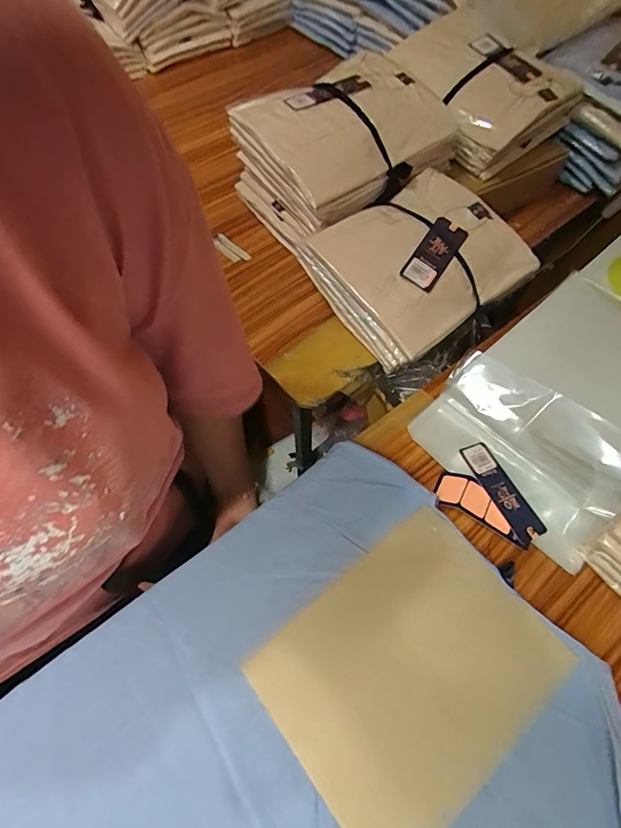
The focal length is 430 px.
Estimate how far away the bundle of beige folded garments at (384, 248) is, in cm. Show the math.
Edges: (337, 317), (490, 208)
True size ≈ 26.2 cm
Size in pixels = √((490 − 337)² + (317 − 208)²) = 188 px
Depth = focal length × true size / size in pixels = 430 × 26.2 / 188 = 59.9 cm
